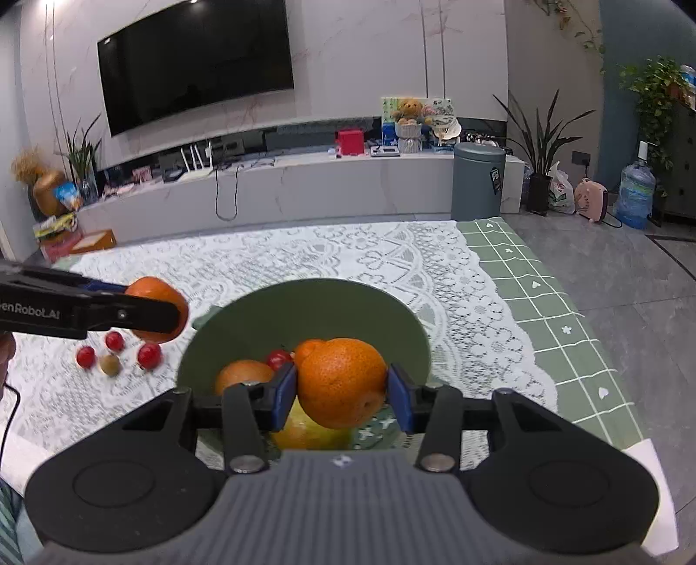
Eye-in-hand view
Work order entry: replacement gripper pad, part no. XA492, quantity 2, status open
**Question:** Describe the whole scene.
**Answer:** A black gripper with blue fingertips holds an orange over a green bowl of fruit on a table covered with lace and green checked cloth. A second gripper at the left also has an orange, with a few small round fruits lying on the table below it. Behind the table are a large dark screen on a marble-patterned wall, a long low ledge with assorted items, a bin and some plants.

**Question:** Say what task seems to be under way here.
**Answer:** Grippers appear to be moving fruit into or out of a bowl on the table.

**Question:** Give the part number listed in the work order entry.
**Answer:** XA492

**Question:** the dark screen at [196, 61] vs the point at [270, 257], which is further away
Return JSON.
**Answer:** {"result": "dark screen"}

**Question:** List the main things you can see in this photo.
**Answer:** There are oranges, small red fruits, a green bowl, a lace tablecloth, two grippers, a wall-mounted screen, potted plants, a grey bin and a large water bottle.

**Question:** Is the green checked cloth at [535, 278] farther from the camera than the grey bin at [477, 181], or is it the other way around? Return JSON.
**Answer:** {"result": "grey bin"}

